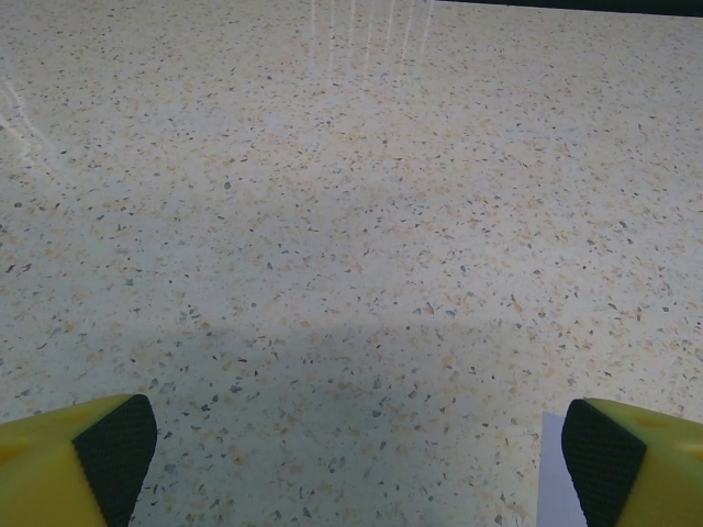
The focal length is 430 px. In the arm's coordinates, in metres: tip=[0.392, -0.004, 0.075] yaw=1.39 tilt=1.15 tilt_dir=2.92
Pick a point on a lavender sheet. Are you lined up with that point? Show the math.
Lavender sheet: at (553, 483)
Where the gripper would land if it went straight down: (339, 483)
Offset right in the picture ≈ 0.075 m
Offset up in the picture ≈ 0.002 m
Picture right, in the arm's axes = (cos(yaw), sin(yaw)) = (cos(1.39), sin(1.39)) = (0.180, 0.984)
Picture up, in the arm's axes = (-sin(yaw), cos(yaw)) = (-0.984, 0.180)
Move = offset right · picture right + offset up · picture up = 0.075 · (0.180, 0.984) + 0.002 · (-0.984, 0.180) = (0.012, 0.074) m
Target = tip + move = (0.392, -0.004) + (0.012, 0.074) = (0.404, 0.070) m
Length of the move = √(0.012² + 0.074²) = 0.075 m
Lined up (within 0.02 m)? 0.075 ≥ 0.02, so no
